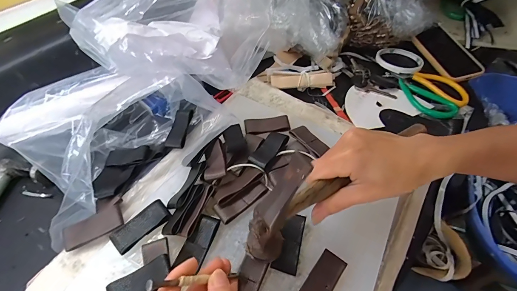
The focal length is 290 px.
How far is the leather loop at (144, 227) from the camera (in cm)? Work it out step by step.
Edges: (114, 246), (166, 207)
Physical size ≈ 7.0 cm
Apparent size = √((166 - 114)² + (246 - 207)²) = 65 px
Depth = focal length × physical size / apparent size = 290 × 7.0 / 65 = 31.2 cm
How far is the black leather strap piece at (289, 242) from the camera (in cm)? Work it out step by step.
Edges: (300, 215), (283, 272)
Physical size ≈ 6.3 cm
Apparent size = √((300 - 283)² + (272 - 215)²) = 59 px
Depth = focal length × physical size / apparent size = 290 × 6.3 / 59 = 31.0 cm
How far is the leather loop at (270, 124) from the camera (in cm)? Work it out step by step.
Edges: (244, 127), (289, 122)
Physical size ≈ 6.3 cm
Apparent size = √((289 - 244)² + (127 - 122)²) = 45 px
Depth = focal length × physical size / apparent size = 290 × 6.3 / 45 = 40.6 cm
